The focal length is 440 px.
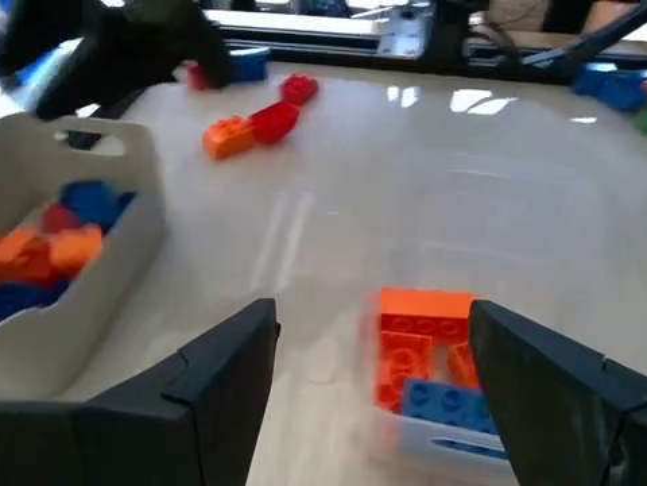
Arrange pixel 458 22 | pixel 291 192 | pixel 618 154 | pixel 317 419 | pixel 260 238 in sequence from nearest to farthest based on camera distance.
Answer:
pixel 317 419 → pixel 260 238 → pixel 291 192 → pixel 618 154 → pixel 458 22

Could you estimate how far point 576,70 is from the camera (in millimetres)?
531

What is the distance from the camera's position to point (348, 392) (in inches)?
10.69

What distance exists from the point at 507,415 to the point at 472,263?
27.2 cm

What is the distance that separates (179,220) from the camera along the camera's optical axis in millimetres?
378

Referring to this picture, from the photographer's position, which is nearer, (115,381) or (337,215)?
(115,381)

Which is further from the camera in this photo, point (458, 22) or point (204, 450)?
point (458, 22)

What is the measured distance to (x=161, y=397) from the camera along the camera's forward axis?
61 millimetres

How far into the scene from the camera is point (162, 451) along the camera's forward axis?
5.2 cm

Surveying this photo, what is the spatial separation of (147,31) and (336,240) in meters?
0.202

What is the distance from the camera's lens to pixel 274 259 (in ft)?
1.139

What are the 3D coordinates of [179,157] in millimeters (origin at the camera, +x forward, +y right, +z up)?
(442, -146, 87)

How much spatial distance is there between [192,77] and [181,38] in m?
0.359

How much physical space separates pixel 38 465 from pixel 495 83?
611 millimetres

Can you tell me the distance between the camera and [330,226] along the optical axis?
37.5 centimetres

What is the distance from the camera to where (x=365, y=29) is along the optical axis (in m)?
0.642

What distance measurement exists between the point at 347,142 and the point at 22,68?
28.7cm

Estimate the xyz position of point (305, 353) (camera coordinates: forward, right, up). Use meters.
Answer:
(0.291, -0.012, -0.073)

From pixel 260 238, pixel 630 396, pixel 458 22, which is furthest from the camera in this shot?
pixel 458 22

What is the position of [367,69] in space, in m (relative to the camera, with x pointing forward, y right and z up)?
(0.576, 0.057, 0.228)

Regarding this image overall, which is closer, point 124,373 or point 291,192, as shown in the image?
point 124,373

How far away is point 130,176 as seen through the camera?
1.169 ft
